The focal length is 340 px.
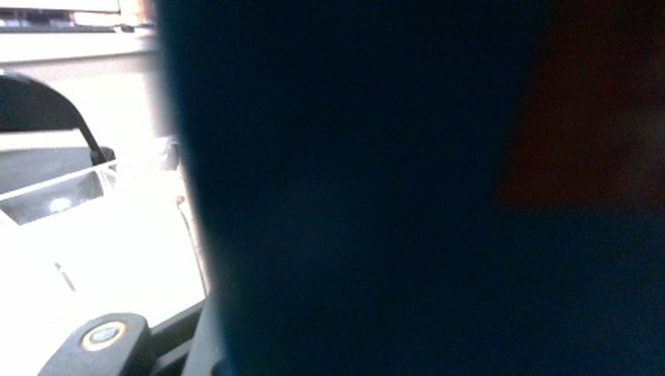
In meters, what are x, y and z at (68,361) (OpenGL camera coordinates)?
(-0.044, -0.029, -0.057)

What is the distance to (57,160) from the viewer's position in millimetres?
1035

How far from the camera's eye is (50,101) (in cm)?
78.5

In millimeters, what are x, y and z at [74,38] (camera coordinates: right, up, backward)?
(-1002, 582, -1314)

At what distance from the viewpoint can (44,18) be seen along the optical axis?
1363 millimetres

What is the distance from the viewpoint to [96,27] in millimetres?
1443

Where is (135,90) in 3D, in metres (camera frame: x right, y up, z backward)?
(-0.843, 0.420, -1.453)

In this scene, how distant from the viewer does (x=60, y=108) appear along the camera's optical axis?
2.635ft

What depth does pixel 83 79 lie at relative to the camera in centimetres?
129.7

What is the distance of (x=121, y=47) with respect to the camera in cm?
135.1

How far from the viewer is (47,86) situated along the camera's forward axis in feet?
2.50

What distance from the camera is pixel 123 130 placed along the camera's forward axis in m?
1.46
